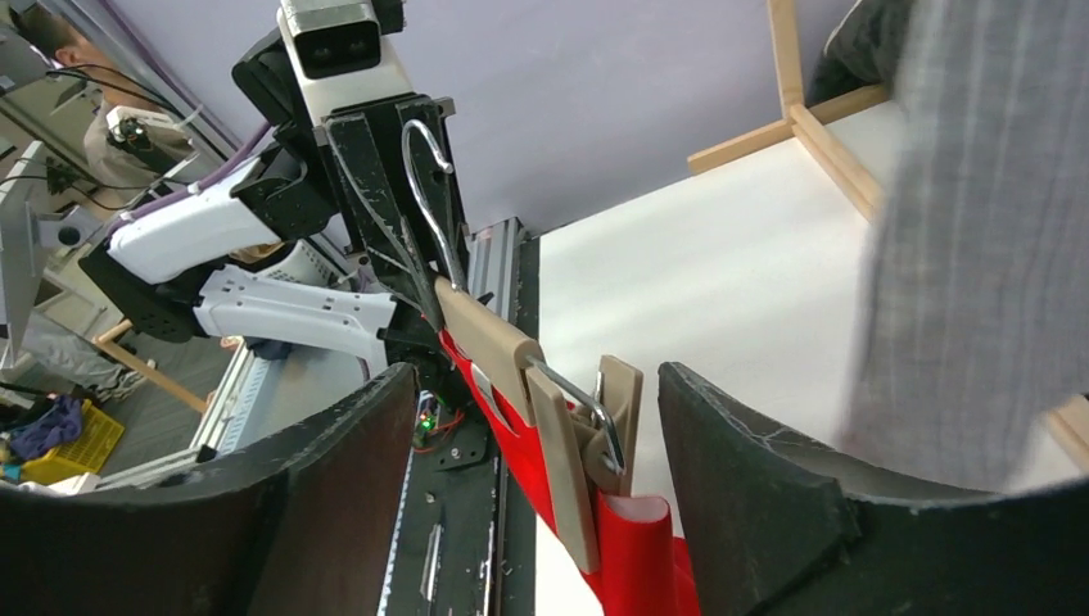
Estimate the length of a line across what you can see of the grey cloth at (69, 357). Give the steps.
Actual span ≈ 22.6 cm
Opposite edges: (59, 375), (81, 336)
Span in pixels = sqrt((81 - 59)^2 + (375 - 336)^2) = 45 px
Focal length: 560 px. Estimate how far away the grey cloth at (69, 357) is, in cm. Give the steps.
Distance = focal length * actual span / span in pixels = 560 * 22.6 / 45 = 281.2 cm
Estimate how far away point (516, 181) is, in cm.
81.7
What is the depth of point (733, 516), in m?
0.089
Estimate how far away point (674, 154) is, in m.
0.778
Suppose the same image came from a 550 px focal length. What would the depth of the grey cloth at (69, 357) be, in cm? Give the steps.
Distance = focal length * actual span / span in pixels = 550 * 22.6 / 45 = 276.2 cm
